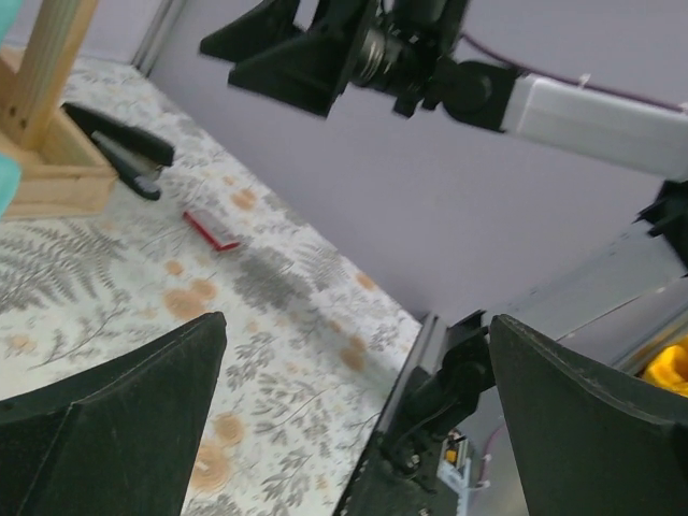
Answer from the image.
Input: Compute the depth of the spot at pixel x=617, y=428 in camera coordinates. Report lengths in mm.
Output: Estimated at 73 millimetres.
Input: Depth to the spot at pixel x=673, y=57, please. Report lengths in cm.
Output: 65.3 centimetres, roughly.
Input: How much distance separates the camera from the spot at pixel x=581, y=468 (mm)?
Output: It's 85 millimetres away.
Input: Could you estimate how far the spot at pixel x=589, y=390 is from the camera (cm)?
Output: 8.3 centimetres.
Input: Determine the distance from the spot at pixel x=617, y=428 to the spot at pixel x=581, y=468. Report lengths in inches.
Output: It comes to 0.7 inches.
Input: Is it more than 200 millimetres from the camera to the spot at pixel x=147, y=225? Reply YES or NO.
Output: YES.
